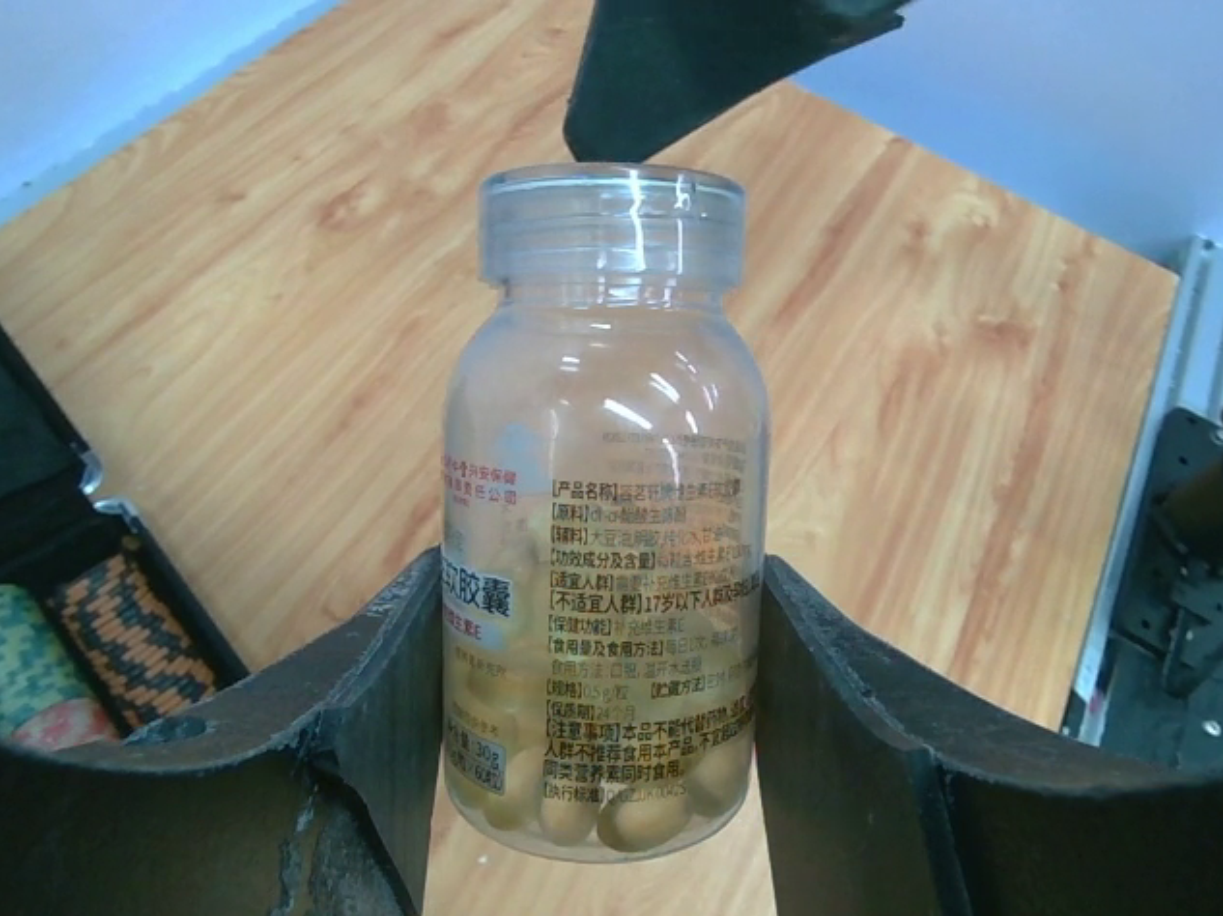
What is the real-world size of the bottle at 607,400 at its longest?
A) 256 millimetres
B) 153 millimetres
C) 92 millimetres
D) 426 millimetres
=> C
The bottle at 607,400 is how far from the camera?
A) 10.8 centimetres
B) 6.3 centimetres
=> A
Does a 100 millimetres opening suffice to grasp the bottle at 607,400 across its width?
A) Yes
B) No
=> A
